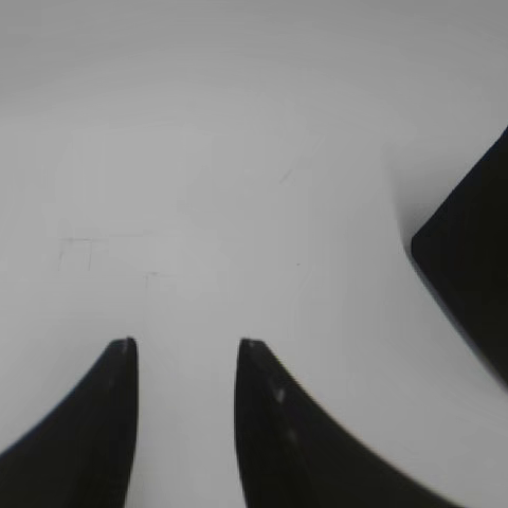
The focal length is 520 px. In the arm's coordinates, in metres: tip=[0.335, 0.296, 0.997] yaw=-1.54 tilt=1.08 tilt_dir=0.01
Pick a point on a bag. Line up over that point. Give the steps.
Bag: at (473, 275)
Going straight down, the gripper lands: below the picture
Offset right in the picture ≈ 0.192 m
Offset up in the picture ≈ 0.152 m
Picture right, in the arm's axes = (cos(yaw), sin(yaw)) = (cos(-1.54), sin(-1.54)) = (0.031, -1.000)
Picture up, in the arm's axes = (-sin(yaw), cos(yaw)) = (1.000, 0.031)
Move = offset right * picture right + offset up * picture up = 0.192 * (0.031, -1.000) + 0.152 * (1.000, 0.031) = (0.158, -0.187) m
Target = tip + move = (0.335, 0.296) + (0.158, -0.187) = (0.493, 0.109) m
Length of the move = sqrt(0.158^2 + (-0.187)^2) = 0.245 m
Lined up already (within 0.02 m)? 0.245 >= 0.02, so no
